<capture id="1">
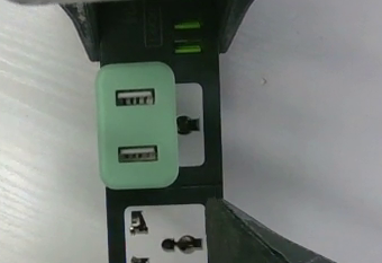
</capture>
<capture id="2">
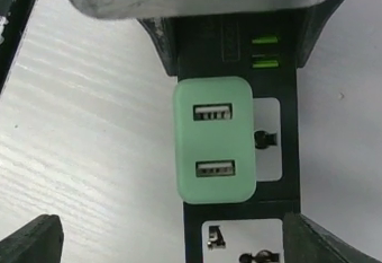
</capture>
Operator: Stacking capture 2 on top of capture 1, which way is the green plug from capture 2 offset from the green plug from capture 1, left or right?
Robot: right
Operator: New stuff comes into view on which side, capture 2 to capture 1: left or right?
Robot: right
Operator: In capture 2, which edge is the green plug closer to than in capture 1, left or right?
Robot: right
